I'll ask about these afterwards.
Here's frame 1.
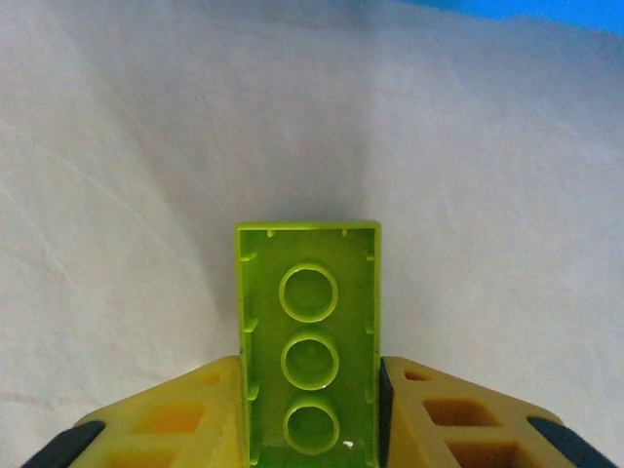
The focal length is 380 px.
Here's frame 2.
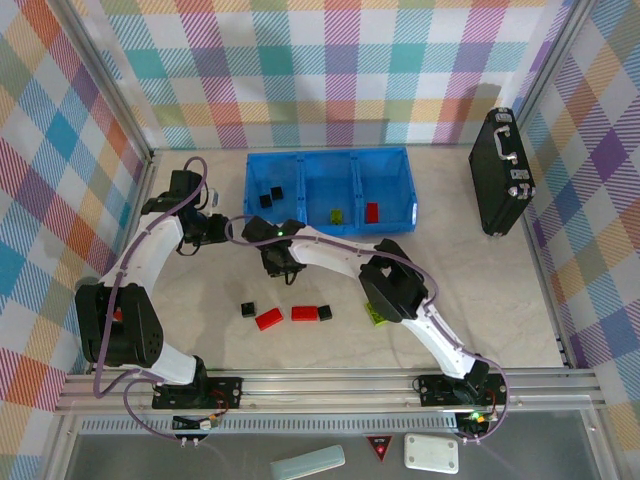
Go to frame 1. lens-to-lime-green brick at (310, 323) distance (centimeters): 9
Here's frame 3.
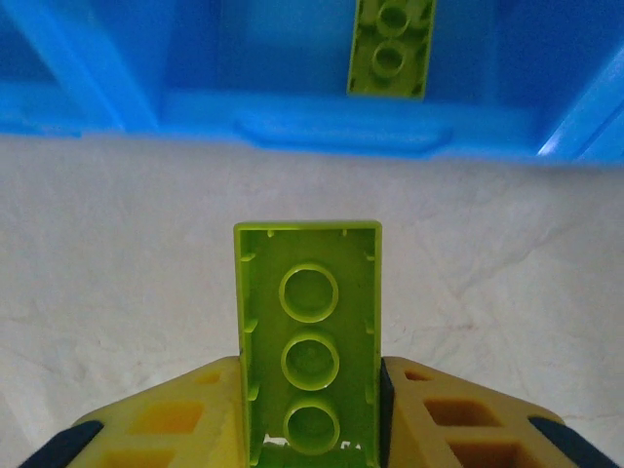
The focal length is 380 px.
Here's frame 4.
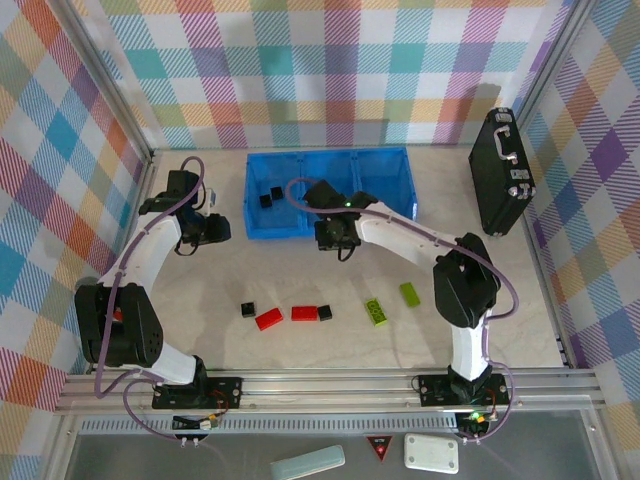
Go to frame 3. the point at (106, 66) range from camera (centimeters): 11
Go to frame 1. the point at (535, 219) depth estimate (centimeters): 10
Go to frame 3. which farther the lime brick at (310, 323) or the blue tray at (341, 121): blue tray
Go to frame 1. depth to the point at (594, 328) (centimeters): 10
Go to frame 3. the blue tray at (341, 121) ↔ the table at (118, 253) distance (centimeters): 14
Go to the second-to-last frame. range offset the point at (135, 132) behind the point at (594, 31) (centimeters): 4
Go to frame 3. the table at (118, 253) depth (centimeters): 20
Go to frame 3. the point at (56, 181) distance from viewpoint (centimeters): 20
